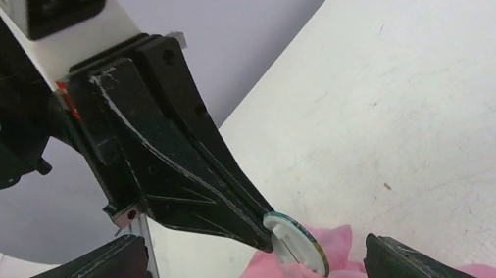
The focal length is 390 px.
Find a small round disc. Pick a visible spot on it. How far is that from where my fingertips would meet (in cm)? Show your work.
Where the fingertips would meet: at (249, 230), depth: about 14.9 cm
Small round disc: at (294, 244), depth: about 18.8 cm
Forward = object depth - fingertip depth = 18.8 - 14.9 = 3.9 cm
Right of the fingertips: about 2.1 cm
Down from the fingertips: about 1.2 cm
Total distance = sqrt(forward^2 + right^2 + down^2) = sqrt(3.9^2 + 2.1^2 + 1.2^2) = 4.6 cm
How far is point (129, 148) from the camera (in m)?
0.20
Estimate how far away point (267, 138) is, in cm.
60.5
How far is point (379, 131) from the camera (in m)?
0.45
